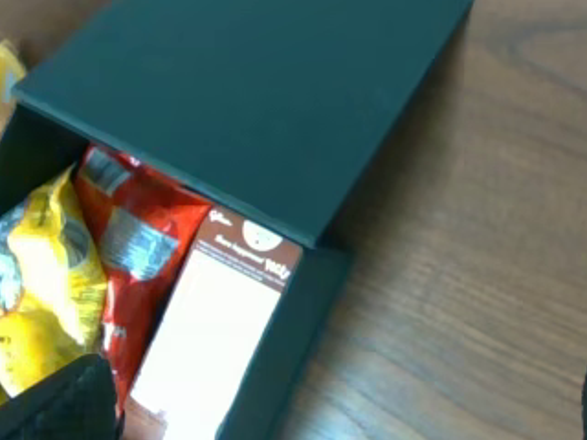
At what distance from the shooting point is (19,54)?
452 mm

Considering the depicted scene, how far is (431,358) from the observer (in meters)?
0.33

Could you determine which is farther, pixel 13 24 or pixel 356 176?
pixel 13 24

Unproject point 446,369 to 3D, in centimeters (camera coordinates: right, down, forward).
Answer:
(8.5, 8.1, 32.5)

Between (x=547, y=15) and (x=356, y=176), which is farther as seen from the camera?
(x=547, y=15)

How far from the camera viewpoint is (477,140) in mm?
330

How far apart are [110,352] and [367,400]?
14.6 cm

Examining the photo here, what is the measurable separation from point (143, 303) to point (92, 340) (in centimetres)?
3.4

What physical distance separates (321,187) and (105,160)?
0.17 metres

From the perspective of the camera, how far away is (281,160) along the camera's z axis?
11.76 inches

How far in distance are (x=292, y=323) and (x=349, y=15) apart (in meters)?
0.18

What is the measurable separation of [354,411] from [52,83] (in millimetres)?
253

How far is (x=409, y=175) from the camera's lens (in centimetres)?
34.2

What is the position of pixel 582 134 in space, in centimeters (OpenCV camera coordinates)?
(15.8, -4.6, 31.0)

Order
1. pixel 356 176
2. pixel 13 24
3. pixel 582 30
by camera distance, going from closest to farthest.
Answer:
1. pixel 356 176
2. pixel 582 30
3. pixel 13 24

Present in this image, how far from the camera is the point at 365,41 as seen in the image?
0.33 meters

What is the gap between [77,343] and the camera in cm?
34.9

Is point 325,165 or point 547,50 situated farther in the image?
point 547,50

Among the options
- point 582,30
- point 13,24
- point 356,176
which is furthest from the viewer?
point 13,24

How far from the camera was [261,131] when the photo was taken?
0.31 metres

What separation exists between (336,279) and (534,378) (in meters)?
0.12

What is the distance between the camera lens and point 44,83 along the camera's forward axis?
1.131ft

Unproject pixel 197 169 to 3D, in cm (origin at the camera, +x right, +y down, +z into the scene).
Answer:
(-4.7, -2.6, 30.2)
